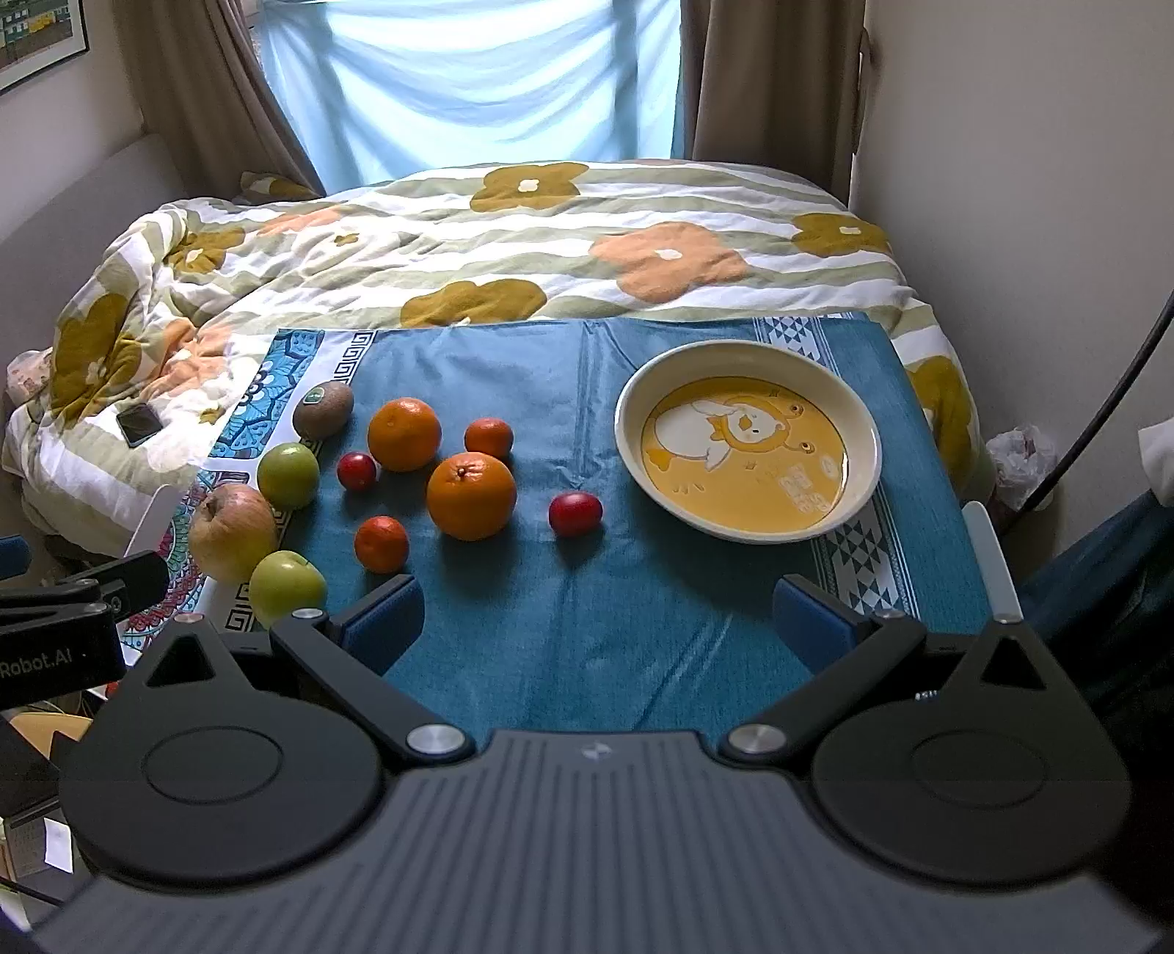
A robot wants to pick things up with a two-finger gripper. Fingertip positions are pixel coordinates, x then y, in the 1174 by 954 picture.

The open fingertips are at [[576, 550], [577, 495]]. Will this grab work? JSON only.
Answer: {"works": true}

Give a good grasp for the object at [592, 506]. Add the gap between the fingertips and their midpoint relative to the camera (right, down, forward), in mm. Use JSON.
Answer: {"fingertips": [[573, 566], [577, 482]], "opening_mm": 69, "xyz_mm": [-12, 46, 373]}

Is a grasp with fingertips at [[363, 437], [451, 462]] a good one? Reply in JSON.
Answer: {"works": true}

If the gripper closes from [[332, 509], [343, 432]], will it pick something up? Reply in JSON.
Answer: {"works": false, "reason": "slips"}

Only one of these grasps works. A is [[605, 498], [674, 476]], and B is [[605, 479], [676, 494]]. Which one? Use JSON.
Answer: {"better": "A", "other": "slips"}

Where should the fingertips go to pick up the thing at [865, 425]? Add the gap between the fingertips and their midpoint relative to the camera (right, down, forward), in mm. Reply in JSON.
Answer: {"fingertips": [[835, 468], [883, 481]], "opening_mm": 41, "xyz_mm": [202, 16, 382]}

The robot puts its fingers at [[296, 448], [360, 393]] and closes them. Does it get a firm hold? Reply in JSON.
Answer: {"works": true}

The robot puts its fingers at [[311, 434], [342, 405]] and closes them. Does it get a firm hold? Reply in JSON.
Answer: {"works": false, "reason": "too_narrow"}

